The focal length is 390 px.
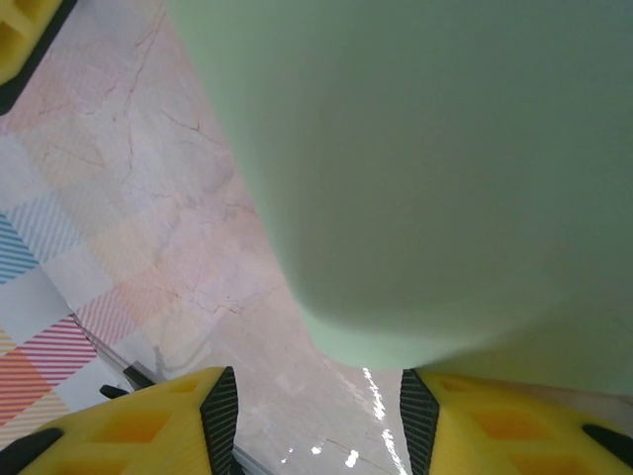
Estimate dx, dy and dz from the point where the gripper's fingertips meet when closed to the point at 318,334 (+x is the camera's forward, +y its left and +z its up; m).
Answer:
(0.026, -0.001, 0.006)

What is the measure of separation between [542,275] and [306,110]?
5.1cm

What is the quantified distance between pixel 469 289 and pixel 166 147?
0.096 meters

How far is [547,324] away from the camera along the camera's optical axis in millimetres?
66

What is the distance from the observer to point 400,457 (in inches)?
5.00

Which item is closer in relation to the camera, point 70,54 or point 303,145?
point 303,145

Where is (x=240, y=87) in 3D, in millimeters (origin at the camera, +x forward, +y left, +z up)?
(84, 15, 33)

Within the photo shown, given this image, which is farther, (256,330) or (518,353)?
(256,330)

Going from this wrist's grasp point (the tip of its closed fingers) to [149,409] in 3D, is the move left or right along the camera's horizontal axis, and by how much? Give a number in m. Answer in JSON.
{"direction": "left", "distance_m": 0.031}

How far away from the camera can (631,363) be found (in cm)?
6.0

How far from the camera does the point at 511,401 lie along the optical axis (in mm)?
70

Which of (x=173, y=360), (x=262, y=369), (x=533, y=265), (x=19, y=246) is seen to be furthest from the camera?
(x=19, y=246)

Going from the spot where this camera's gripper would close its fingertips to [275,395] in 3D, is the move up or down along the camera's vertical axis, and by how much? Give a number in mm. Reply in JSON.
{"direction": "down", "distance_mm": 35}

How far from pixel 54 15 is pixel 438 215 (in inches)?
3.63

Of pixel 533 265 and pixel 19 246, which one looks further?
pixel 19 246

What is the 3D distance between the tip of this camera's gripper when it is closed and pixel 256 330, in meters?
0.060

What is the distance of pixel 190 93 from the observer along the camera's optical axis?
97 mm

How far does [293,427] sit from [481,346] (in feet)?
0.425

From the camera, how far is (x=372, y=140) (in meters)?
0.069

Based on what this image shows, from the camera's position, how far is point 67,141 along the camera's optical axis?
6.95 inches

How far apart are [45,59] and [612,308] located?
7.35 inches

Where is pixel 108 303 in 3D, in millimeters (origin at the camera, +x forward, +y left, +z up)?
(326, 172, -54)

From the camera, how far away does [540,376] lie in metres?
0.073

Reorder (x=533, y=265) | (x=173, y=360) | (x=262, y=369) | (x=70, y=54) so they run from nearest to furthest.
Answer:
1. (x=533, y=265)
2. (x=70, y=54)
3. (x=262, y=369)
4. (x=173, y=360)

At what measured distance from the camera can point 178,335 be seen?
0.753ft

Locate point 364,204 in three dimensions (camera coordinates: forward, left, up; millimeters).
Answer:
(79, -11, 7)

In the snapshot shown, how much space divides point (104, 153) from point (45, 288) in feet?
1.714
